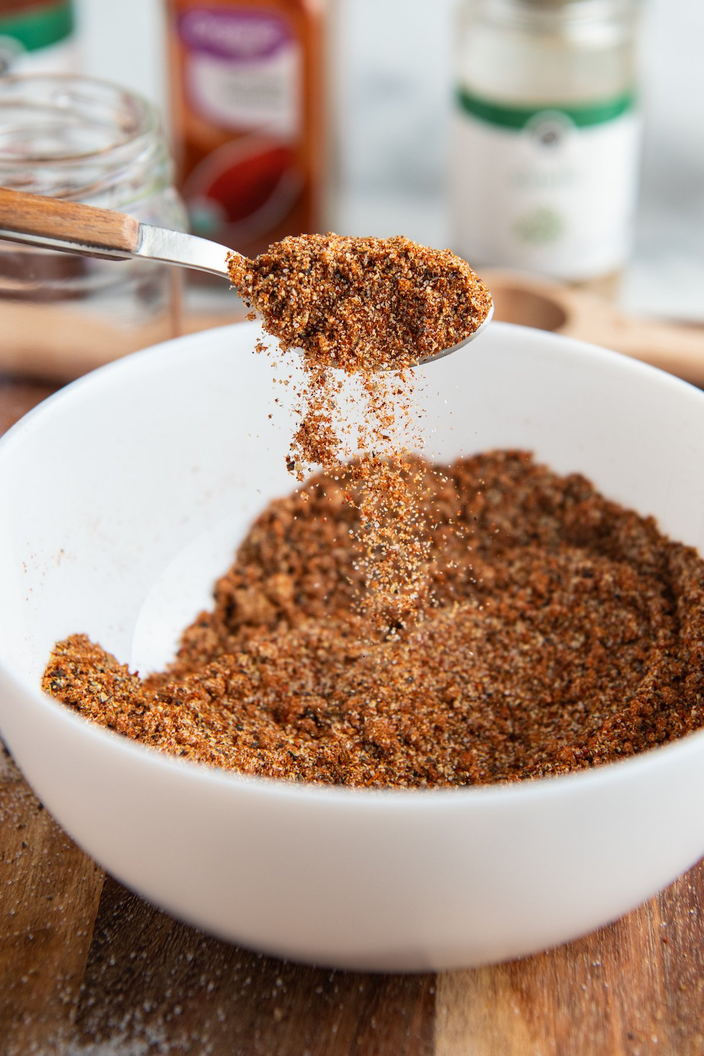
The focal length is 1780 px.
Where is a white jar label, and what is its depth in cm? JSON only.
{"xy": [545, 185], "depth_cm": 46.2}
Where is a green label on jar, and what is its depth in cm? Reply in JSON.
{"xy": [529, 113], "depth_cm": 45.2}
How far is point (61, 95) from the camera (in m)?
0.415
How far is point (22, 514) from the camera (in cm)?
33.7
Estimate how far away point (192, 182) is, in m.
0.501
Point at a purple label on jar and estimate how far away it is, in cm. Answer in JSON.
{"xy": [233, 33], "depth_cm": 47.1}
